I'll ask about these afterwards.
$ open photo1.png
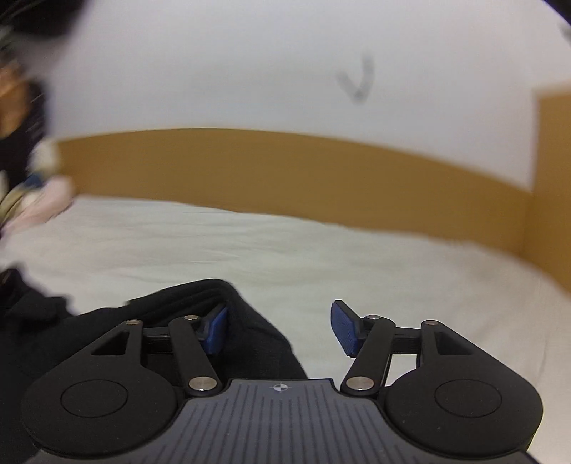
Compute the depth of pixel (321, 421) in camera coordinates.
1.9 inches
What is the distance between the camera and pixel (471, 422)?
1.5 inches
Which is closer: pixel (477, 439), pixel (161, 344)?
pixel (477, 439)
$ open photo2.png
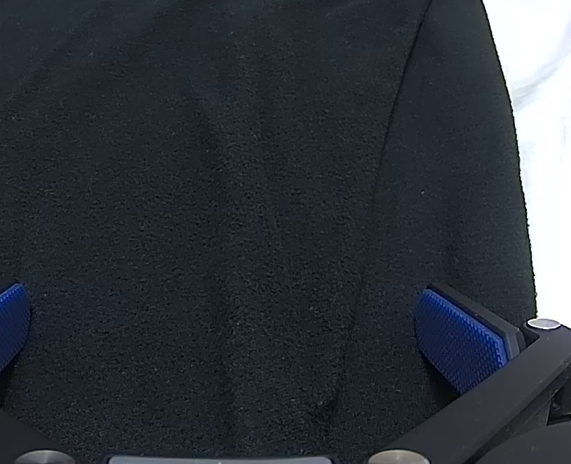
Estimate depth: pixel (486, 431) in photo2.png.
2.8 inches
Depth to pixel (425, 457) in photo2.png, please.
2.6 inches
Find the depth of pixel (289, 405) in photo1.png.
2.1 inches
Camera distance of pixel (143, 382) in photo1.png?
2.1 inches
